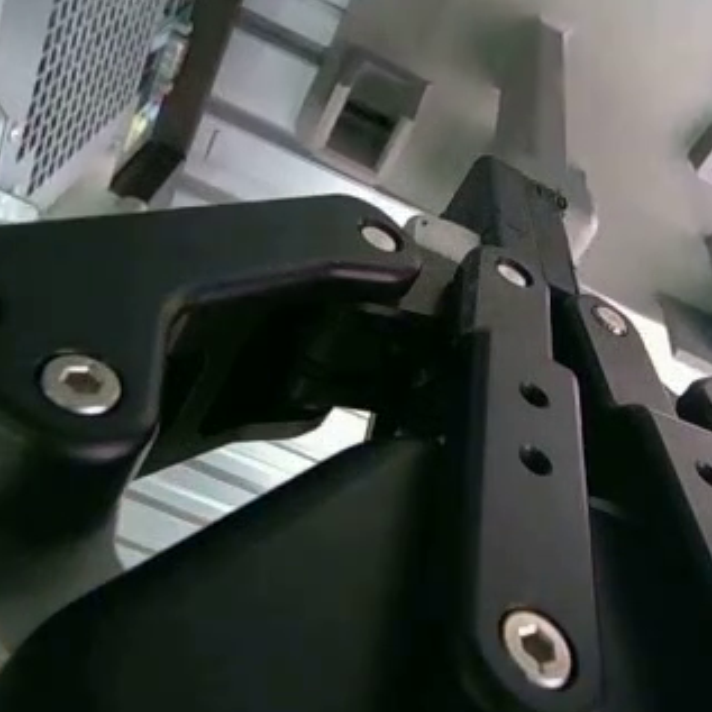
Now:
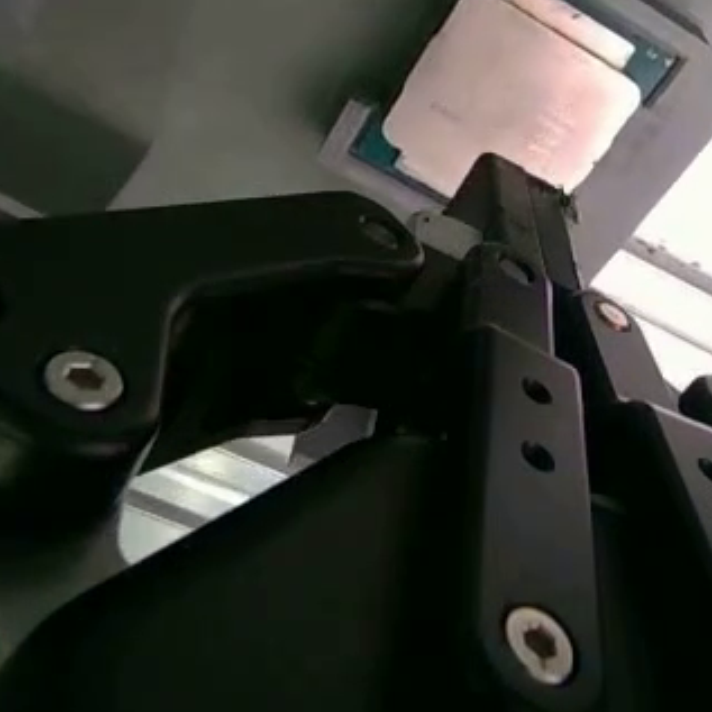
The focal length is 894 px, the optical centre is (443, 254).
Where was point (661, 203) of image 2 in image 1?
out of view
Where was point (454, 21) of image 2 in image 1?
out of view
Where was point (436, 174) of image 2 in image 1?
out of view
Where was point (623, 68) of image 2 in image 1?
out of view
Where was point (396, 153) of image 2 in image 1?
out of view
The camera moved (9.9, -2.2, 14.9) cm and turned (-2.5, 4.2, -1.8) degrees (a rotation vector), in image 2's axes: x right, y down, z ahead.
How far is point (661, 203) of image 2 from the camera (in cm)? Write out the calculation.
Same point in image 1: out of view, so can't triangulate
Depth by eye ≈ 21.6 cm
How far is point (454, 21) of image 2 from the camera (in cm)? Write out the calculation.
Same point in image 1: out of view, so can't triangulate
Depth by eye ≈ 17.4 cm
